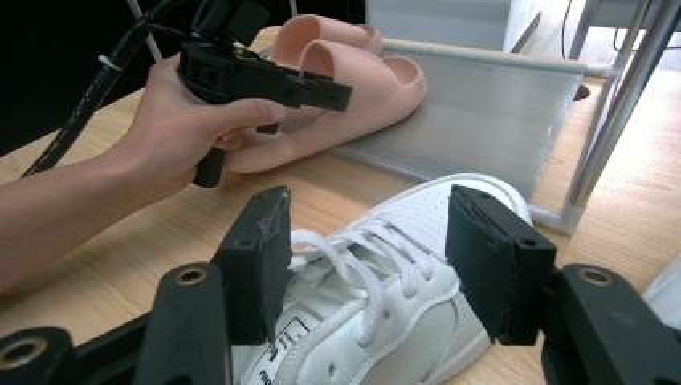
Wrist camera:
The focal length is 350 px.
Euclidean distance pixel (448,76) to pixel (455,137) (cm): 13.1
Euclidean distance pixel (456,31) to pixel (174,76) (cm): 171.9
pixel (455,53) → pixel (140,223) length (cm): 43.1
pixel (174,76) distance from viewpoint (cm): 26.0
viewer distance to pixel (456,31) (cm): 167.2
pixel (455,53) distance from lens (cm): 47.1
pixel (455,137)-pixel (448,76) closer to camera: pixel (455,137)
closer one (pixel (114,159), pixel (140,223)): pixel (114,159)
